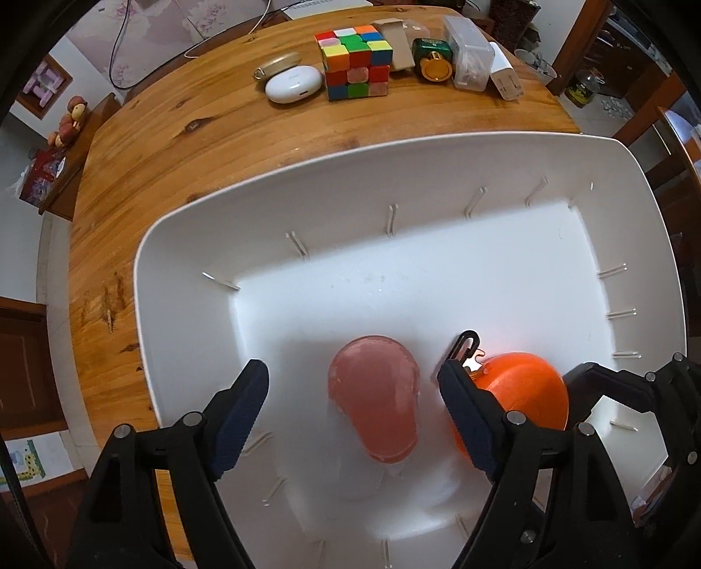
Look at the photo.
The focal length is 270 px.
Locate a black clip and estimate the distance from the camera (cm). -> (464,344), 15.8 cm
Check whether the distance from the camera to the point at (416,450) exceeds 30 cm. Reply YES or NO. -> NO
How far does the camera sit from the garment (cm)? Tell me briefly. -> I don't see any garment in this image.
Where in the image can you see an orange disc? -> (525,394)
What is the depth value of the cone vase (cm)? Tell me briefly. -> I can't find the cone vase in this picture.
